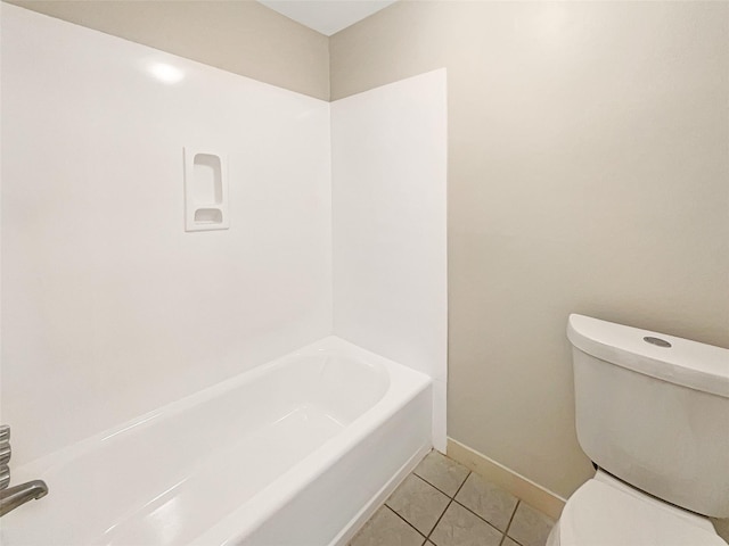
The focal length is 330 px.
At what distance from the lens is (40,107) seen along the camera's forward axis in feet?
3.54

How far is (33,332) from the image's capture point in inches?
44.4

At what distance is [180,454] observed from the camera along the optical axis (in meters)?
1.45

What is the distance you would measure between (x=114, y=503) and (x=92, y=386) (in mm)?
451

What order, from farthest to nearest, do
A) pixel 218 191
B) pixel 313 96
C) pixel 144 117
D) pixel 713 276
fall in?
pixel 313 96 → pixel 218 191 → pixel 144 117 → pixel 713 276

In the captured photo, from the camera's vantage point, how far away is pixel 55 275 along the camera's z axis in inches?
45.4

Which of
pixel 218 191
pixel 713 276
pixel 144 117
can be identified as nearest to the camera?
pixel 713 276

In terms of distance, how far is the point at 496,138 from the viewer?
1365mm

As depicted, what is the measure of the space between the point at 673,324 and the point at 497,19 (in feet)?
4.20

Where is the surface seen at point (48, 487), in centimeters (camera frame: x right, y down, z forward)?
(-105, 71, 110)

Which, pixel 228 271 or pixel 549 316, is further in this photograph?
pixel 228 271

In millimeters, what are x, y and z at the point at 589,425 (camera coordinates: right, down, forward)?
(737, 502, 1084)

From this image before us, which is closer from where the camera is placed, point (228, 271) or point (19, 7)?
point (19, 7)

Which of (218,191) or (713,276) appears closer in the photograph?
(713,276)

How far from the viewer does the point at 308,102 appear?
6.12 feet

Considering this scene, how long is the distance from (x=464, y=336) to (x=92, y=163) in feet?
5.44

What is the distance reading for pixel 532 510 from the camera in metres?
1.42

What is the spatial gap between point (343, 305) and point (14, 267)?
56.9 inches

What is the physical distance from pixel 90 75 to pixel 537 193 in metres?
1.68

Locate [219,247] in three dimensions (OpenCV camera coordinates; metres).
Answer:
(-0.69, -0.12, 1.57)

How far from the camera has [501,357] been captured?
1472 millimetres

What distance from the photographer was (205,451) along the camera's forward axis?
1533 mm

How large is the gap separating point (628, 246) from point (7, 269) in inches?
80.1
